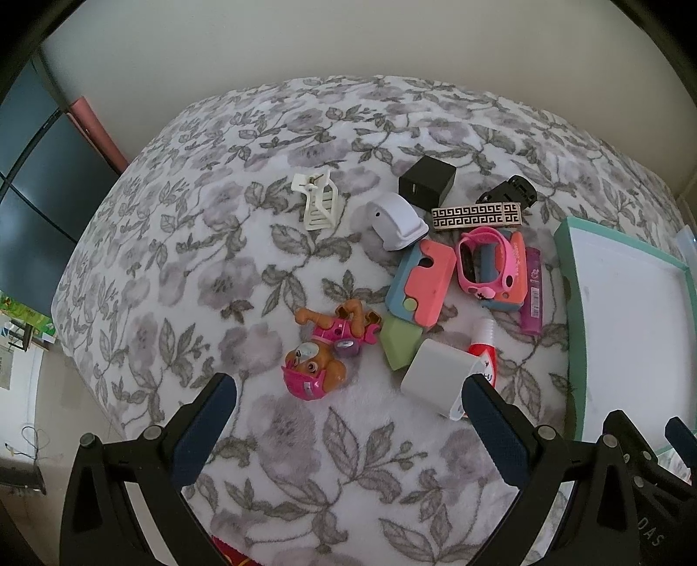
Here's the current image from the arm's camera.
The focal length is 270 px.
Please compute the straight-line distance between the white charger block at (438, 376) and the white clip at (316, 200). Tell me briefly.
About 0.172 meters apart.
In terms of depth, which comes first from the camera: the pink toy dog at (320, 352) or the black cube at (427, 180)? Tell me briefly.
The pink toy dog is closer.
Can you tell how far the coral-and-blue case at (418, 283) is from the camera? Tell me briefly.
Maybe 0.192 meters.
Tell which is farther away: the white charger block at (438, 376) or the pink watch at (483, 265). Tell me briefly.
It's the pink watch.
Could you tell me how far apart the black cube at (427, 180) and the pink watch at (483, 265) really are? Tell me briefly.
approx 0.091 meters
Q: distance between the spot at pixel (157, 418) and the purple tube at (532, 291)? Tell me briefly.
roughly 0.366 meters
